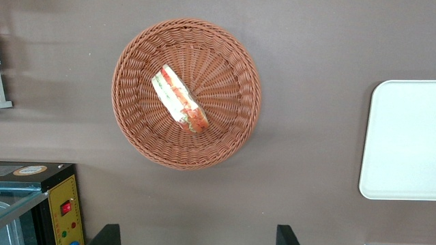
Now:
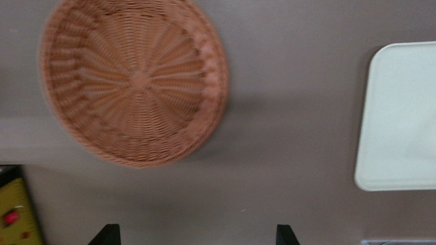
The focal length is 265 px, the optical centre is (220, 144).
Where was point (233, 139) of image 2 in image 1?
[258, 150]
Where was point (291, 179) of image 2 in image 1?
[305, 186]
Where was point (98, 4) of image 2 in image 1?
[163, 38]
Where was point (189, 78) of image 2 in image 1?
[227, 98]
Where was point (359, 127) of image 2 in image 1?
[364, 145]
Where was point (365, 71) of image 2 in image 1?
[368, 100]
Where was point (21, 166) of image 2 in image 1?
[76, 164]
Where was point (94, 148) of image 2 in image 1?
[146, 151]
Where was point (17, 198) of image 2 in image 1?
[72, 192]
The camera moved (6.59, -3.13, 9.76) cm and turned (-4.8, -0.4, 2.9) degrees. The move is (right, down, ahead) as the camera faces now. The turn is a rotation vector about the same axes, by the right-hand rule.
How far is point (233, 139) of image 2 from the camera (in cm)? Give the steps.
Match in image 1: (258, 150)
Lens distortion: small
Corrected for the turn = (258, 150) rotated by (4.8, 0.4, -2.9) degrees = (260, 126)
Parallax in x = 260 - 233 = 27 px
Pixels from centre = 260 - 220 = 40 px
Depth = (focal length × move right - pixels from centre × move ahead) / parallax = (265 × 6.59 - 40 × 9.76) / 27 = (1746.35 - 390.4) / 27 = 1355.95 / 27 = 50.2 cm
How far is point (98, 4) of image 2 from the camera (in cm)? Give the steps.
Match in image 1: (163, 38)
Lens distortion: small
Corrected for the turn = (163, 38) rotated by (4.8, 0.4, -2.9) degrees = (157, 15)
Parallax in x = 157 - 98 = 59 px
Pixels from centre = 157 - 220 = -63 px
Depth = (focal length × move right - pixels from centre × move ahead) / parallax = (265 × 6.59 - (-63) × 9.76) / 59 = (1746.35 - (-614.88)) / 59 = 2361.23 / 59 = 40.0 cm
